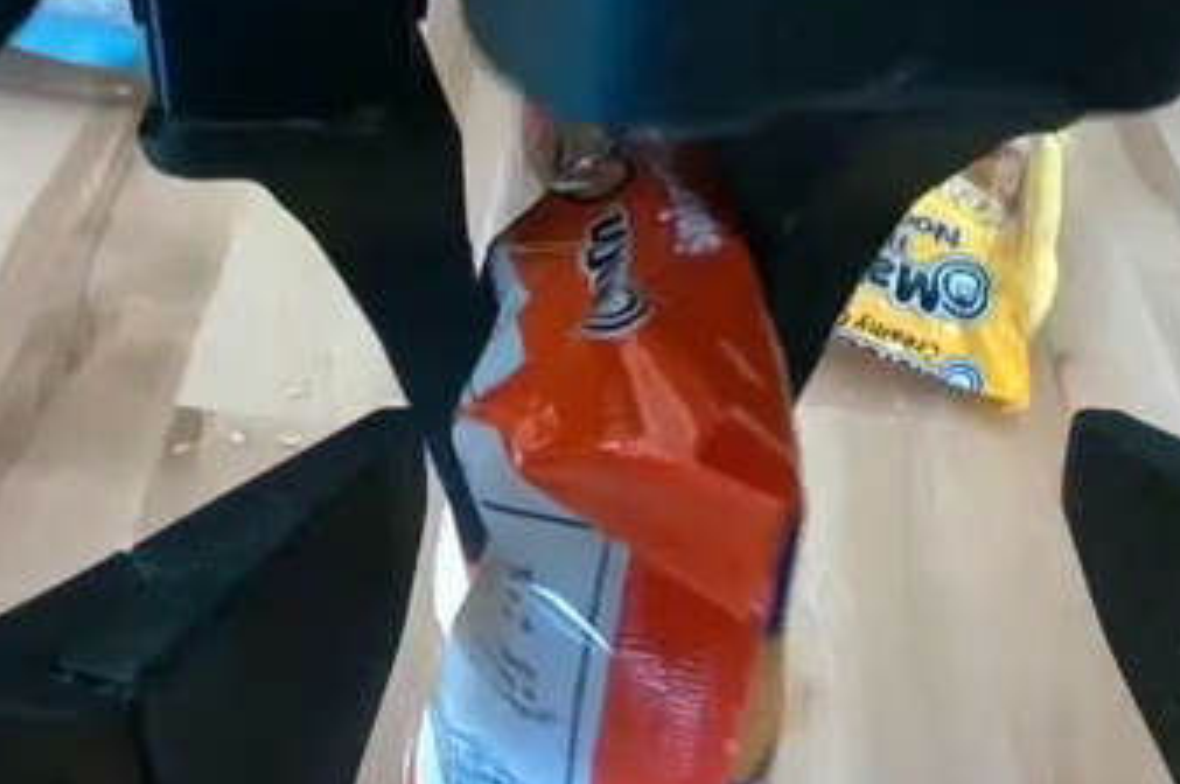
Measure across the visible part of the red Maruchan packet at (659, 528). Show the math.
Actual span ≈ 2.8 cm
Opposite edges: (480, 508), (793, 543)
Span in the image = √((793 - 480)² + (543 - 508)²) = 315 px
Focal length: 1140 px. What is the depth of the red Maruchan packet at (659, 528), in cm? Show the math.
Depth = focal length × actual span / span in the image = 1140 × 2.8 / 315 = 10.1 cm
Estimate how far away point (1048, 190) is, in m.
0.401
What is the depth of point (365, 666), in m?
0.091
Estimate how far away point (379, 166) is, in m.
0.115
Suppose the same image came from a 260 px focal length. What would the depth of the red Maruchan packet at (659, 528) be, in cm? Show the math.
Depth = focal length × actual span / span in the image = 260 × 2.8 / 315 = 2.3 cm
